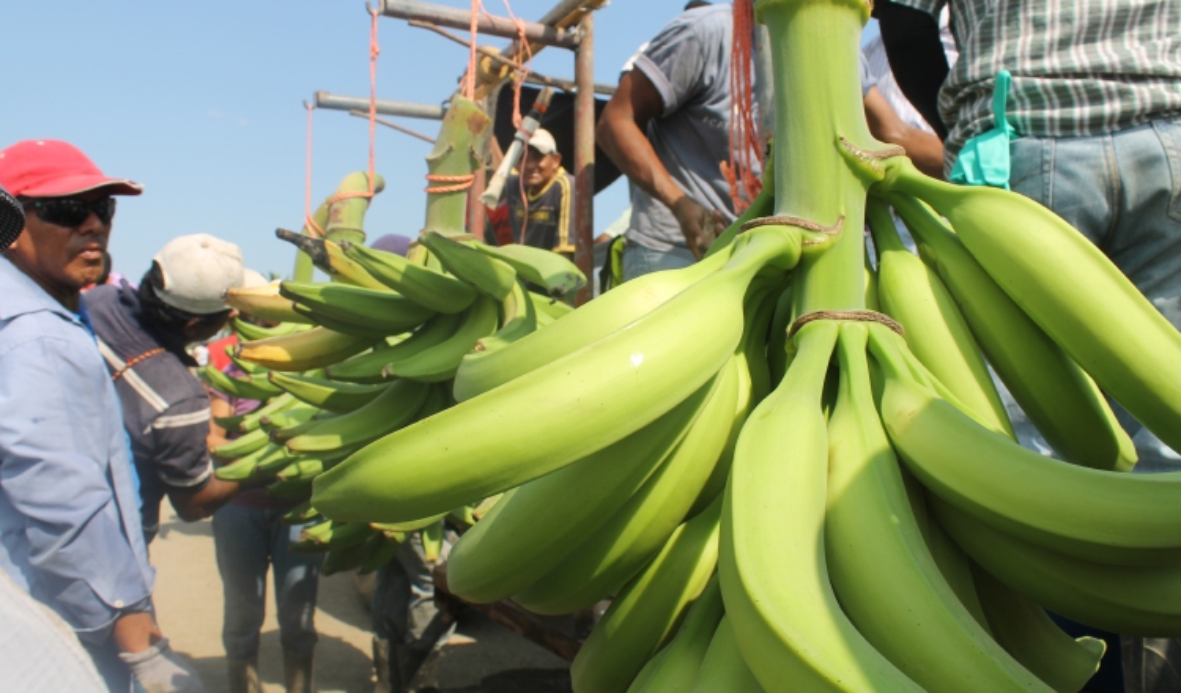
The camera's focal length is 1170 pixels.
> which one is more distant the banana bunch hanging at <375, 348> or the man wearing white cap at <166, 372>
man wearing white cap
> Tell me the distance from the viewpoint to the spot at <607, 386>. Answer in meters. Roughly is fine.
1.1
> Tell me how far into the scene the spot at <156, 369> sits, measured from the camera. Answer in meters. Roughly is fine.
2.6
> Check whether the spot at <1021, 241> lies at a greater depth than the spot at <1104, 186>. Write 1 for yes and 0 for no.
0
